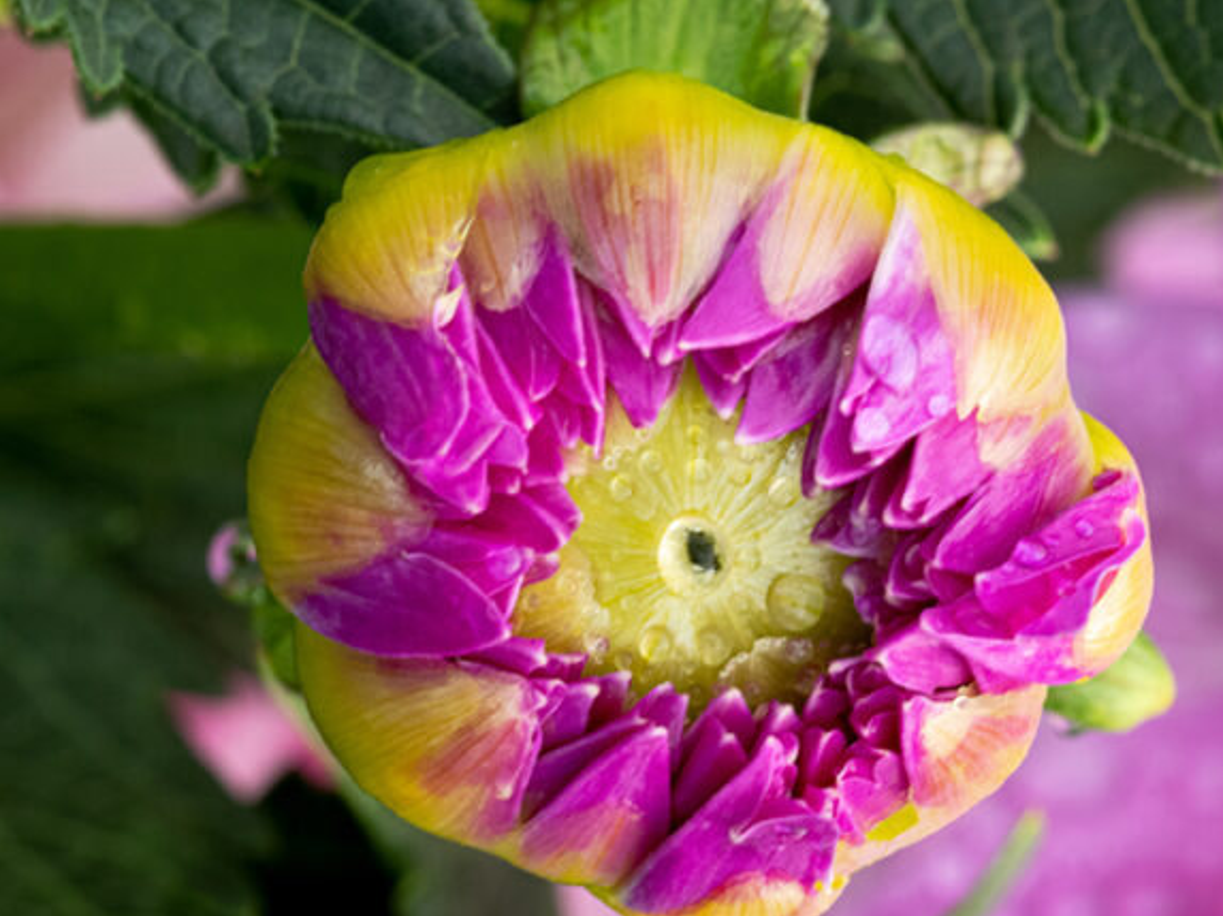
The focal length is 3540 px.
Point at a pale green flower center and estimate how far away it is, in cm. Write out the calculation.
Pixel: (694, 560)
Opposite edges: (566, 481), (842, 652)
Span in the image = √((842 - 566)² + (652 - 481)²) = 325 px
Actual span ≈ 1.1 cm
Distance = focal length · actual span / span in the image = 3540 · 1.1 / 325 = 12.0 cm
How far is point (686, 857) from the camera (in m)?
0.118
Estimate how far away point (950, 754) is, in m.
0.119
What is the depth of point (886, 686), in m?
0.120
